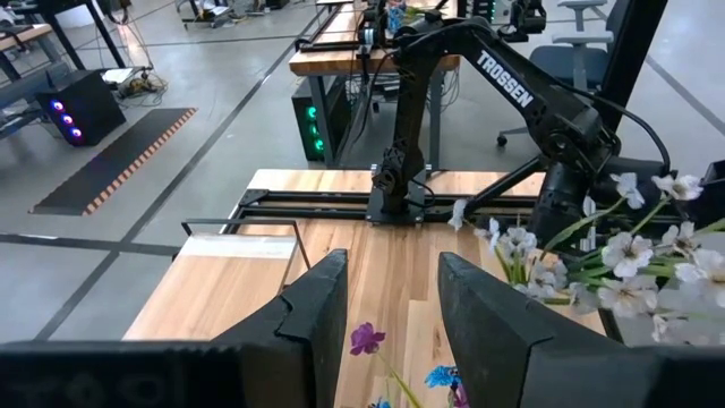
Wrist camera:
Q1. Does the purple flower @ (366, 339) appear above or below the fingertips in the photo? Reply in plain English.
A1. In the photo, the purple flower @ (366, 339) is below the fingertips.

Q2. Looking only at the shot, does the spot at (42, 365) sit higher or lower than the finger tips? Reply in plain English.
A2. The spot at (42, 365) is lower in the shot.

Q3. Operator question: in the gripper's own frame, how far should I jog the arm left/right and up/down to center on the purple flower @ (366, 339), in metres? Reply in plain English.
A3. To line the gripper up with the purple flower @ (366, 339) in its own frame, it should move 0.009 metres to the left and 0.186 metres down.

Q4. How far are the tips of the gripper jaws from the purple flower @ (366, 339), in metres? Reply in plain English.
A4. The distance separating the purple flower @ (366, 339) from the fingertips is 0.268 metres.

